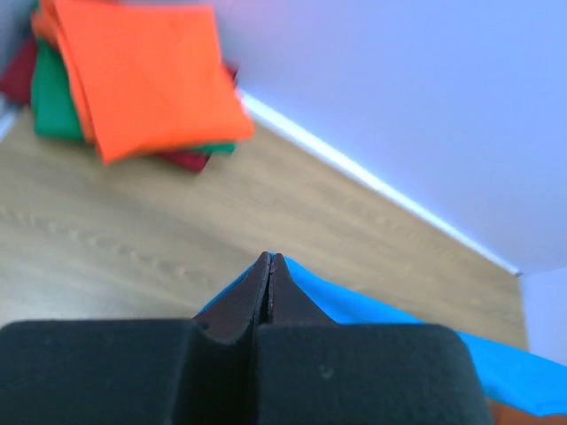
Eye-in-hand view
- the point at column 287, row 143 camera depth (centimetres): 65
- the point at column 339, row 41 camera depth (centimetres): 51
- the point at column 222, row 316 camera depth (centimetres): 8
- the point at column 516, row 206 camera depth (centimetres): 73
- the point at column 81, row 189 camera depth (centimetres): 43
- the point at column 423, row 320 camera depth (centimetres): 67
